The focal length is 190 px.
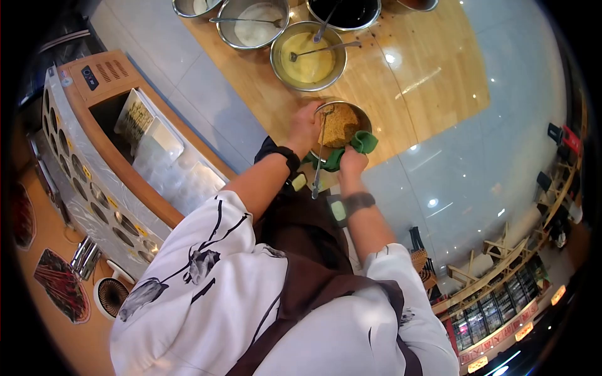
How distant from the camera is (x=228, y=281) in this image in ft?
0.48

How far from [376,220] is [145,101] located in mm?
1204

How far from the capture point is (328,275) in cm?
22.7

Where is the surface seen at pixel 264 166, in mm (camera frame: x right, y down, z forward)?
(-66, -26, 328)

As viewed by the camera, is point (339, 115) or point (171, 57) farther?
point (171, 57)

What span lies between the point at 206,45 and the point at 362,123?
0.48 meters

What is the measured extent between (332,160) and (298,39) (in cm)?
31.2

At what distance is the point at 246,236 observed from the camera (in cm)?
24.5

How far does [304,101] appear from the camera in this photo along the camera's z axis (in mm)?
479

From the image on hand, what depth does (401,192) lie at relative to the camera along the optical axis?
4.525 feet

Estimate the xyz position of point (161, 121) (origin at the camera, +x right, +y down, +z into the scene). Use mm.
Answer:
(-771, -330, 811)

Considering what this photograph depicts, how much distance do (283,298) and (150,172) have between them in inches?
43.25

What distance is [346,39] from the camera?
38.3 cm

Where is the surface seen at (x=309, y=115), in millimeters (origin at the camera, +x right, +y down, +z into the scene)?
(14, -139, 385)

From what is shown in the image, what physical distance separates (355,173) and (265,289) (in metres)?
0.32

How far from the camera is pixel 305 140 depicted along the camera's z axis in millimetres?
391

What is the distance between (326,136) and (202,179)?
2.570 feet

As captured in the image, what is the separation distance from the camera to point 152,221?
533 mm

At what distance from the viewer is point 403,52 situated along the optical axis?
37.9 cm

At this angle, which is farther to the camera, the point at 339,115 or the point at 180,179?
the point at 180,179
